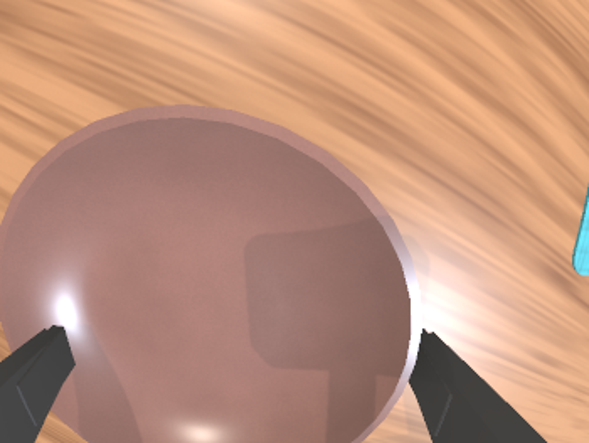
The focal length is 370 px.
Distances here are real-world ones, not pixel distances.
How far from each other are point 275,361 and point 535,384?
12.8cm

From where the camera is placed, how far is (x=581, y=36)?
3.93 inches

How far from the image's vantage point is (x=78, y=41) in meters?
0.095

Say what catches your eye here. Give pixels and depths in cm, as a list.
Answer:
- bowl (211, 293): 11.5 cm

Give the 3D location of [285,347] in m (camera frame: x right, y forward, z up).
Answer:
(-0.003, 0.122, -0.043)

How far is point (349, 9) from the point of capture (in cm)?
9.7

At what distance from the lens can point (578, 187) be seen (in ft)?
0.379

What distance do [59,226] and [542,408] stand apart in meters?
0.228

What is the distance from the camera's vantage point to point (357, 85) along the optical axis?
0.104 meters

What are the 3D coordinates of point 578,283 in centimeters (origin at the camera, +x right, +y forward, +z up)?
(12.3, 12.7, -2.7)

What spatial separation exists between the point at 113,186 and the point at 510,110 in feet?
0.421

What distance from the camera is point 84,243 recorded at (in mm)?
105

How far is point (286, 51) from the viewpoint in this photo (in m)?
0.100

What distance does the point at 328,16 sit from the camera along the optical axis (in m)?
0.098
